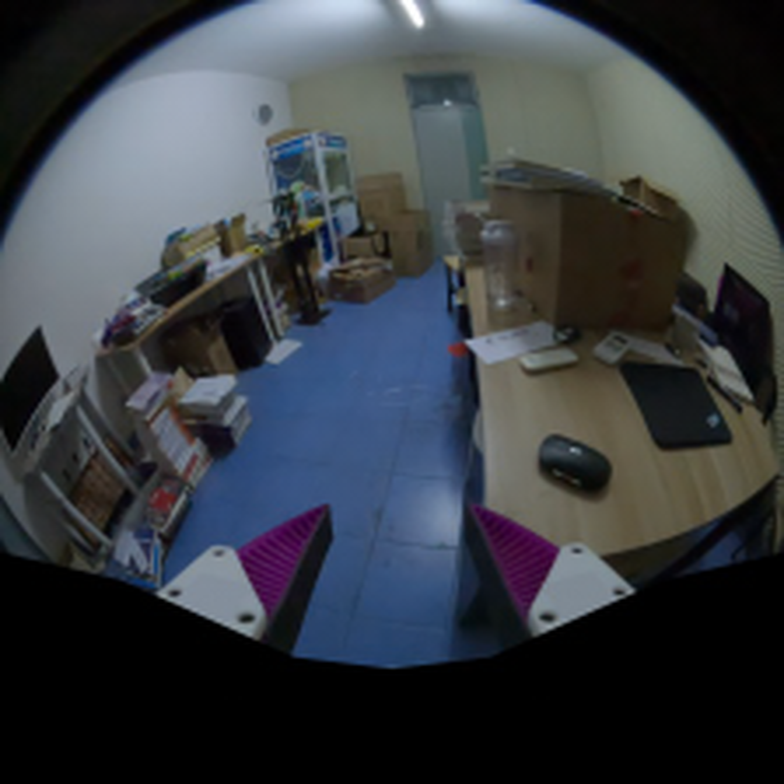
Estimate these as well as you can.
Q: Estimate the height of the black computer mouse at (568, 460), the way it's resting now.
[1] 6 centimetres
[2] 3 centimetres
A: 2
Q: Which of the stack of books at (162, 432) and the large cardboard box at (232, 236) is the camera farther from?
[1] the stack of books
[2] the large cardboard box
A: 2
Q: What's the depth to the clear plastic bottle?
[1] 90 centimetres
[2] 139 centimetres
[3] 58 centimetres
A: 3
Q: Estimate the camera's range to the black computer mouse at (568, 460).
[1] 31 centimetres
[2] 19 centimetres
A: 1
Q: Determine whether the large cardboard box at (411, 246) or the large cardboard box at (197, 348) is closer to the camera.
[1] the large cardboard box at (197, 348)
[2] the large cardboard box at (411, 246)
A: 1
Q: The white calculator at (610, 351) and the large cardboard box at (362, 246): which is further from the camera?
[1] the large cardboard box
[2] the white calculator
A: 1
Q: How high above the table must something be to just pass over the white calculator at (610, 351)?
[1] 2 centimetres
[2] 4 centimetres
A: 1
